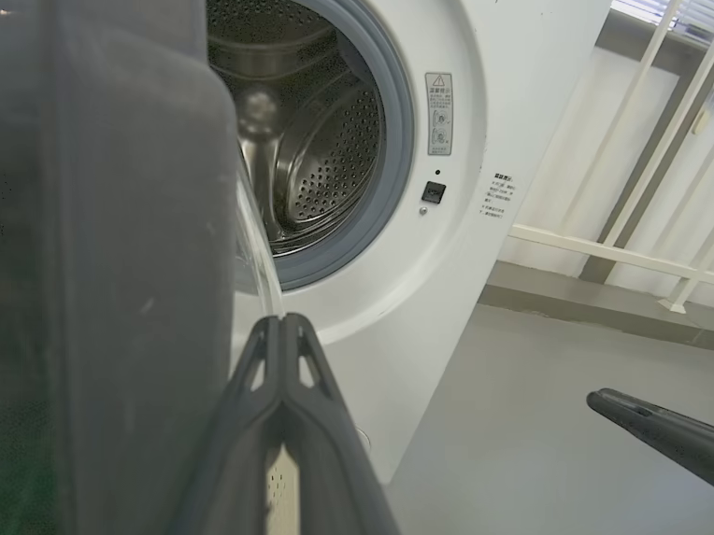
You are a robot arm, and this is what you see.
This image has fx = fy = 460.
the spot at pixel [516, 257] depth (from camera) = 1.61 metres
deeper of the spot at pixel [611, 111] and the spot at pixel [677, 346] = The spot at pixel [677, 346]
the spot at pixel [342, 263] distance from lens = 0.53 metres
the spot at pixel [621, 238] depth from viewpoint = 1.47 metres
the spot at pixel [312, 120] depth value = 0.74 metres
the spot at pixel [611, 111] / the spot at pixel [621, 238] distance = 0.39 metres
the spot at pixel [677, 346] ↔ the spot at pixel [516, 257] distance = 0.51 metres
